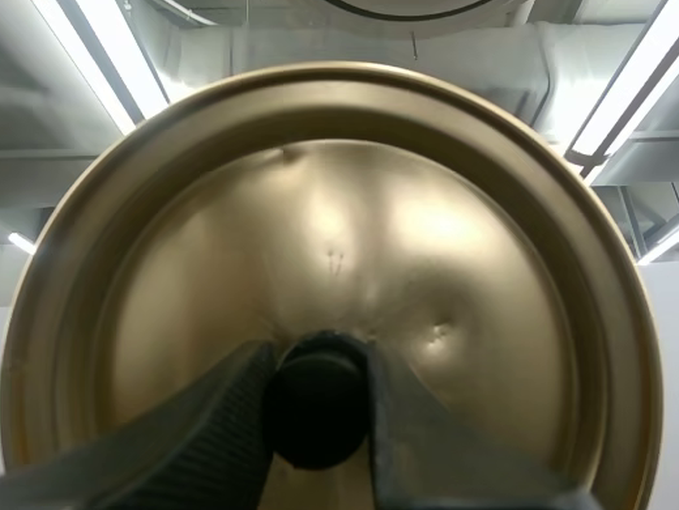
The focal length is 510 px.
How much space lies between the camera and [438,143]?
0.496ft

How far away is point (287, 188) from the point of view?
6.14 inches

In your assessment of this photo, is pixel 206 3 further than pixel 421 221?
Yes

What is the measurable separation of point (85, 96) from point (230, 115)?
7.500 ft

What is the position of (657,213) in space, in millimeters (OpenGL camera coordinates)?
(2537, 326, -3850)

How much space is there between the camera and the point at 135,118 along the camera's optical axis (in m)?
2.026

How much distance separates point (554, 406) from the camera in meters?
0.145

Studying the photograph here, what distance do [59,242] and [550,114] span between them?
7.854 ft

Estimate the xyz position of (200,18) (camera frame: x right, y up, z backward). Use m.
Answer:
(-0.625, 1.063, -2.280)

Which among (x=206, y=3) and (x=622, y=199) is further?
(x=622, y=199)

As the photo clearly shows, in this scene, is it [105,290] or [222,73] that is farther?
[222,73]

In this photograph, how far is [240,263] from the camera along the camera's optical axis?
154 mm

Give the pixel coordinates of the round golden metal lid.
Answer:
(342,209)

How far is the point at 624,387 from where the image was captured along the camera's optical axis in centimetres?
13.7

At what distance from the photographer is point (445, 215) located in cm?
15.2

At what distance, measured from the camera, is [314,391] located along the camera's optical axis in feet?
0.379

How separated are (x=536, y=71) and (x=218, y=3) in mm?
1482

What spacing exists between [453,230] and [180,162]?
0.084 metres
